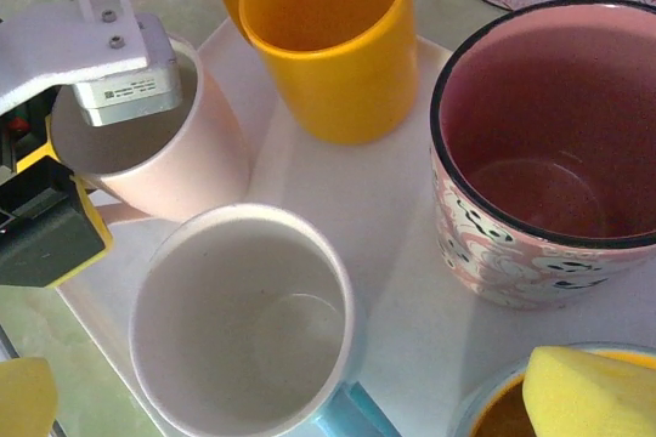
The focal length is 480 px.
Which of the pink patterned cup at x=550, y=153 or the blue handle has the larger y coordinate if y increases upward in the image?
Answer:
the pink patterned cup
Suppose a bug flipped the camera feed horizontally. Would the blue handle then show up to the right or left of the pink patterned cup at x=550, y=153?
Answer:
right
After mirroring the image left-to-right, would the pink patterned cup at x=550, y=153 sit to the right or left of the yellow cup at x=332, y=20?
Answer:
left
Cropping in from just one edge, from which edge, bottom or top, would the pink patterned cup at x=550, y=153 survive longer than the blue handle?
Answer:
bottom
